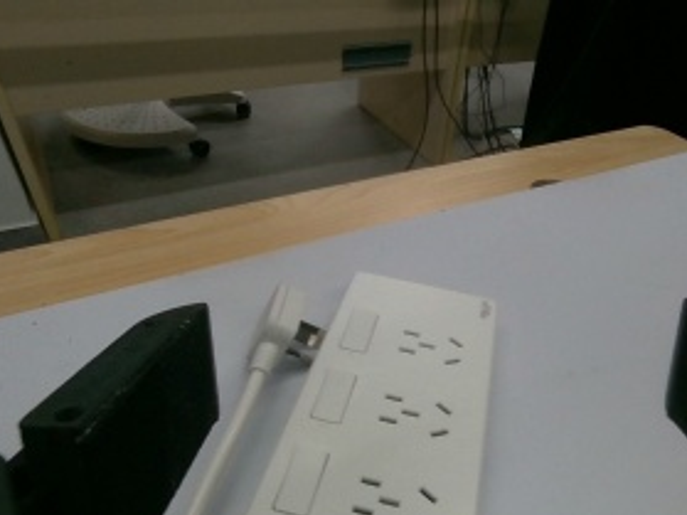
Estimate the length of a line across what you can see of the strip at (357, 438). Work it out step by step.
Real span ≈ 8.5 cm
Edge pixels: (283, 431), (482, 452)
Apparent span = √((482 − 283)² + (452 − 431)²) = 200 px
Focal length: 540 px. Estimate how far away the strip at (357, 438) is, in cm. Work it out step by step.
Depth = focal length × real span / apparent span = 540 × 8.5 / 200 = 22.9 cm
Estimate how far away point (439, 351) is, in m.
0.272
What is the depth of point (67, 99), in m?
1.158
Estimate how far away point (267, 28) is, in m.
1.253
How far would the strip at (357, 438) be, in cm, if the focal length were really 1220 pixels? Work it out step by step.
Depth = focal length × real span / apparent span = 1220 × 8.5 / 200 = 51.9 cm
